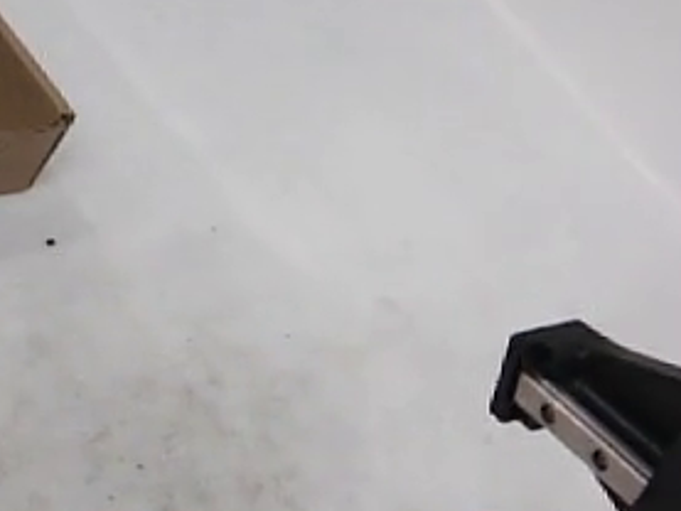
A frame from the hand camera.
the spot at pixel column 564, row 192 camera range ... 73.4 cm
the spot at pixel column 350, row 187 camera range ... 61.5 cm
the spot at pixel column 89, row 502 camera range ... 40.1 cm
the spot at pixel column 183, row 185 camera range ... 54.6 cm
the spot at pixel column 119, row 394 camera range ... 44.1 cm
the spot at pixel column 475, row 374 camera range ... 55.9 cm
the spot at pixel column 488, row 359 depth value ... 57.1 cm
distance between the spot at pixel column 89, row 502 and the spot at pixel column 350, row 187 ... 25.7 cm
